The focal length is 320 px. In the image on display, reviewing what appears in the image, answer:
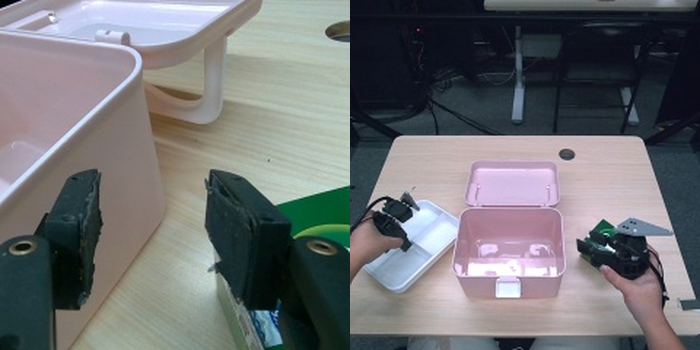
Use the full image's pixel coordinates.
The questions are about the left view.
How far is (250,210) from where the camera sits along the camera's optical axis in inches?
3.05

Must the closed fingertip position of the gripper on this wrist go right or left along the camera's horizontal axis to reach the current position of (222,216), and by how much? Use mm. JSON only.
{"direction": "right", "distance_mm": 21}

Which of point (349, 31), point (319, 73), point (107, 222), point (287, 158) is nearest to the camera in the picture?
point (107, 222)

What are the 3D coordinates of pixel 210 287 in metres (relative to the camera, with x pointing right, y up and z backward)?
(0.022, -0.072, -0.206)

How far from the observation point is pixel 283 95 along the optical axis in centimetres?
32.5

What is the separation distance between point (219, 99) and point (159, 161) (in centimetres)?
7.3

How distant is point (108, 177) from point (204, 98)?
13.1 cm

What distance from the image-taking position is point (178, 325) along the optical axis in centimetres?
19.2

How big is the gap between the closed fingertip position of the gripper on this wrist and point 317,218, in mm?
76

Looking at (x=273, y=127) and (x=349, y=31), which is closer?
(x=273, y=127)

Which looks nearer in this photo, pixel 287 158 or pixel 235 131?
pixel 287 158

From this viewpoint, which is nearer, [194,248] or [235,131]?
[194,248]

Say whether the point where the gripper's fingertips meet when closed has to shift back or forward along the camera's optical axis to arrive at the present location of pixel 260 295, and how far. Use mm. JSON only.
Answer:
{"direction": "back", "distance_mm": 33}

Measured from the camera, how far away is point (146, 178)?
19.4 centimetres

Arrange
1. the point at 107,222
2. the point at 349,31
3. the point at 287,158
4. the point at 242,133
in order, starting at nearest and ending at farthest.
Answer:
the point at 107,222 → the point at 287,158 → the point at 242,133 → the point at 349,31

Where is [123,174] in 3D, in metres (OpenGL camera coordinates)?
(-0.028, 0.000, -0.168)

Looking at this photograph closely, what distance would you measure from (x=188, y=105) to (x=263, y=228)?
0.707ft

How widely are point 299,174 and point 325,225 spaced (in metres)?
0.12

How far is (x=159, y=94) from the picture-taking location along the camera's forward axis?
29.3cm

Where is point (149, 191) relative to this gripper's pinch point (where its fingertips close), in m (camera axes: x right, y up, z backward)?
(-0.008, -0.004, -0.090)

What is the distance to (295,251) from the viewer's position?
0.07 metres

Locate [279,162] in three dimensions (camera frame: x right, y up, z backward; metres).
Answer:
(0.082, 0.010, -0.269)

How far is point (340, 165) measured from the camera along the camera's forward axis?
0.26 meters

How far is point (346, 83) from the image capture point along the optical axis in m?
0.33

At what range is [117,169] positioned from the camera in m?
0.16

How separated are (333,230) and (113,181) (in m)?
0.10

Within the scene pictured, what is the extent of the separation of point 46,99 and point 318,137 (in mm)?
225
